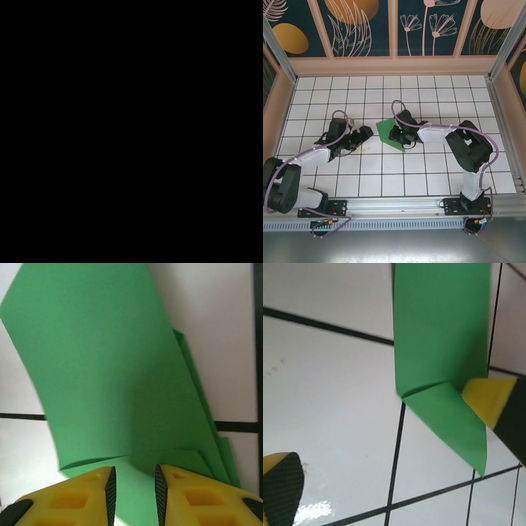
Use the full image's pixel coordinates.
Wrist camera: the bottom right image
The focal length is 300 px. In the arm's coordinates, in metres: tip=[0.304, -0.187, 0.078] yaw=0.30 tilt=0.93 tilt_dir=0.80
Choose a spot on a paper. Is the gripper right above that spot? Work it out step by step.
Paper: at (440, 305)
Going straight down, the gripper lands at: (309, 425)
Offset right in the image ≈ 0.094 m
Offset up in the image ≈ 0.063 m
Image right, in the arm's axes = (cos(yaw), sin(yaw)) = (cos(0.30), sin(0.30)) = (0.955, 0.296)
Image up, in the arm's axes = (-sin(yaw), cos(yaw)) = (-0.296, 0.955)
Move = offset right × image right + offset up × image up = 0.094 × (0.955, 0.296) + 0.063 × (-0.296, 0.955) = (0.071, 0.088) m
New position = tip + move = (0.304, -0.187) + (0.071, 0.088) = (0.375, -0.099) m
Distance to move = √(0.071² + 0.088²) = 0.113 m
Lined up (within 0.02 m)? 0.113 ≥ 0.02, so no
